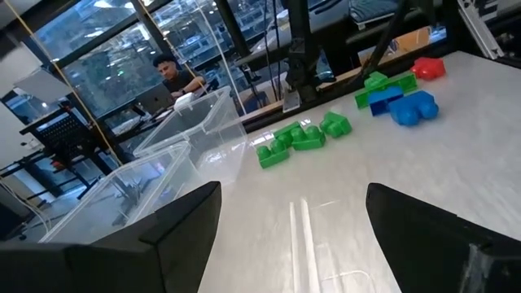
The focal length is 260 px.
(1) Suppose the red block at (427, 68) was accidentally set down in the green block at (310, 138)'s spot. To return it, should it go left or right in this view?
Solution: right
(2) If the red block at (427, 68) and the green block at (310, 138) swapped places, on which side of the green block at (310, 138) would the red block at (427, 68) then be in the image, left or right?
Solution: left
